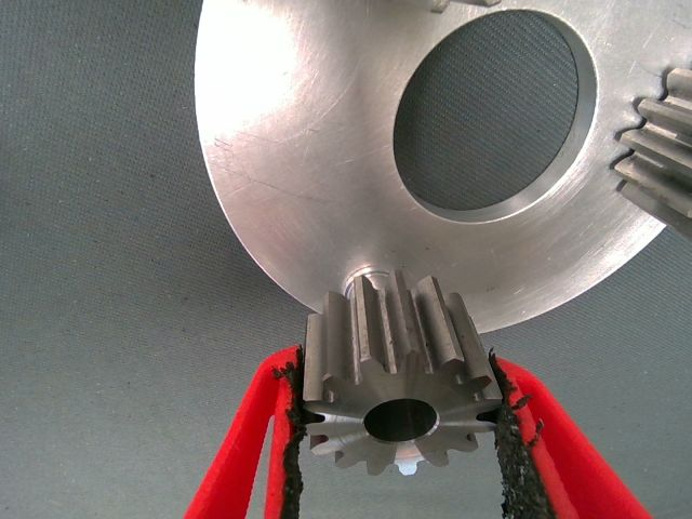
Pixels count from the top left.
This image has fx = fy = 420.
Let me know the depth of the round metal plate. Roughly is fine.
roughly 9 centimetres
